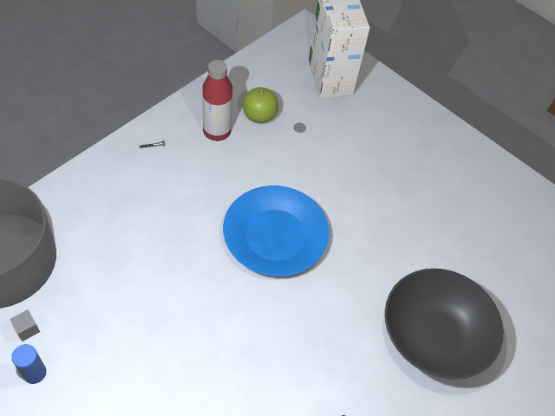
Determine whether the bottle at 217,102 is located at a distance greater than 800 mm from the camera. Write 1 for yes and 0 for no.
1
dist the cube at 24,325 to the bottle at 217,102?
Approximately 452 mm.
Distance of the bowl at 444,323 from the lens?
Approximately 1028 mm.
